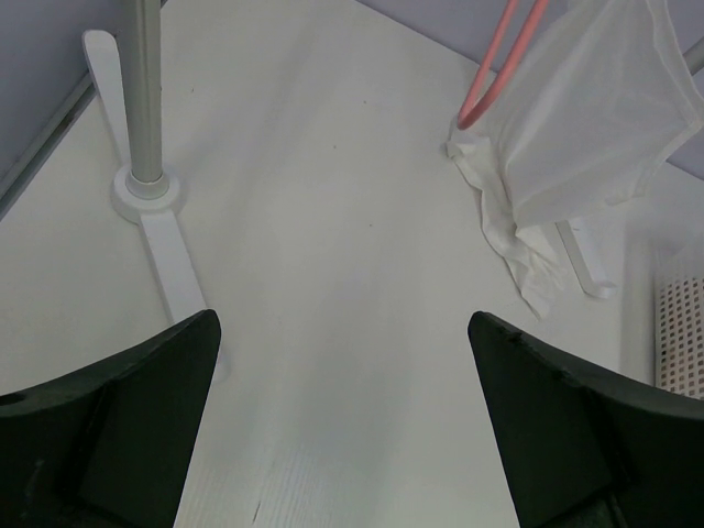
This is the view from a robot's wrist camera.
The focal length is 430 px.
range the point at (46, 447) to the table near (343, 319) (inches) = 14.3
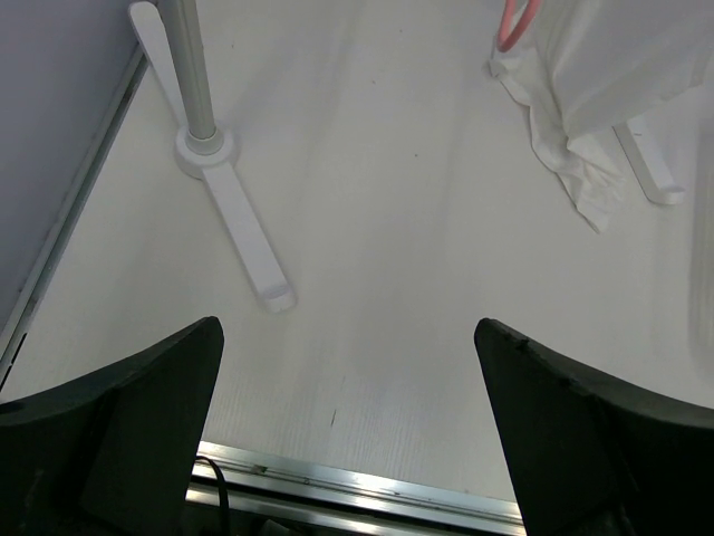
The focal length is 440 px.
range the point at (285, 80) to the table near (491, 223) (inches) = 11.3
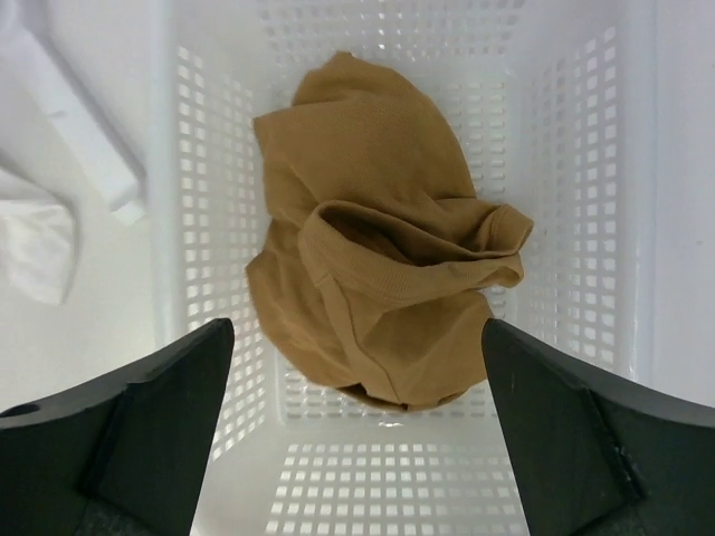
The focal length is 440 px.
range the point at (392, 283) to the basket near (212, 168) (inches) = 5.2
